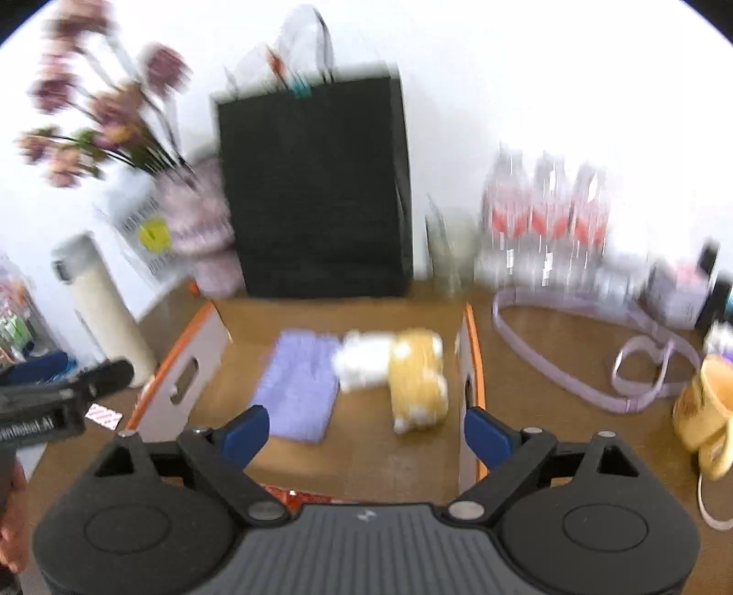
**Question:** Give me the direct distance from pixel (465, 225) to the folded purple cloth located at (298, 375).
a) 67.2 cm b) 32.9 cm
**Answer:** b) 32.9 cm

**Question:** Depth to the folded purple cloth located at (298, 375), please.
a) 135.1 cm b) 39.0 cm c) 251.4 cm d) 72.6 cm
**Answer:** b) 39.0 cm

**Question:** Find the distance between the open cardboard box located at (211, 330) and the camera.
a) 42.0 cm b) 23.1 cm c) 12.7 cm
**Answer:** a) 42.0 cm

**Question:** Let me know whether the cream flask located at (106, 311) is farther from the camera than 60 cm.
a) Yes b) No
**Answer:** b) No

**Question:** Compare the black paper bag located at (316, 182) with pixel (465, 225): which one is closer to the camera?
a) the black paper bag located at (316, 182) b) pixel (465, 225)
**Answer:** a) the black paper bag located at (316, 182)

